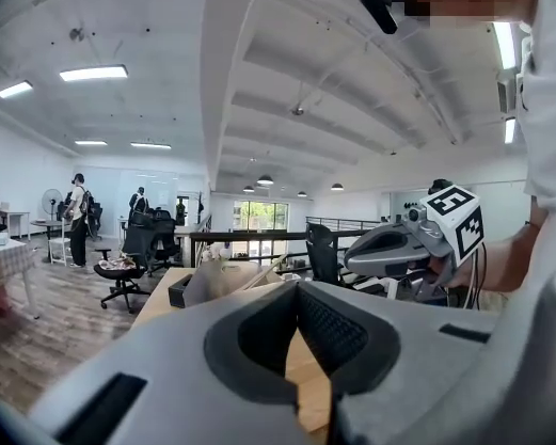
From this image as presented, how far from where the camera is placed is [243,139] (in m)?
4.438

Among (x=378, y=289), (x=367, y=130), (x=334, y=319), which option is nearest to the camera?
(x=334, y=319)

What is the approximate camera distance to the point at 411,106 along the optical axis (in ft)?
7.245

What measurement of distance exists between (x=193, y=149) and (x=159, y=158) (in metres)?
1.169

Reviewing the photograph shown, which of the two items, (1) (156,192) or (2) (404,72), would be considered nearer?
(2) (404,72)

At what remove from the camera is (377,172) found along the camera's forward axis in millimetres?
5006

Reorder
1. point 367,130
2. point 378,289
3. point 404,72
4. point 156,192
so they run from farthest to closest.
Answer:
point 156,192, point 367,130, point 404,72, point 378,289

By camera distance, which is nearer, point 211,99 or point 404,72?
point 211,99

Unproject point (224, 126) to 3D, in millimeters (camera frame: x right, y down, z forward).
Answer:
(-1506, -2585, 3868)

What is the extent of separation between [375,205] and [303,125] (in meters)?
3.827

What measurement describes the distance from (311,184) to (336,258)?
5.371 m

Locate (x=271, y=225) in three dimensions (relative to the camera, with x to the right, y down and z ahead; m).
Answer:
(-0.233, 0.118, 5.817)

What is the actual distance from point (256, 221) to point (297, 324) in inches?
223.56

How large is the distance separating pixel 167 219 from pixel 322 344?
2.873 meters

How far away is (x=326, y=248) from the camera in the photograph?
3.599ft

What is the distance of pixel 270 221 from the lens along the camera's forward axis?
5821 mm

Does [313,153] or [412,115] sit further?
[313,153]

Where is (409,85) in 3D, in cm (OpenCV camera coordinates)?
(214.9, -222.6, 159.2)

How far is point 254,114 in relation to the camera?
3506 millimetres

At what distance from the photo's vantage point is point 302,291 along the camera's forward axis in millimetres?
102

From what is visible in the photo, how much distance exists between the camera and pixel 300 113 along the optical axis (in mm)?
2163

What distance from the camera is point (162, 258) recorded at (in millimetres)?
2432

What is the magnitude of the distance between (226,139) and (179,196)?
241.2cm
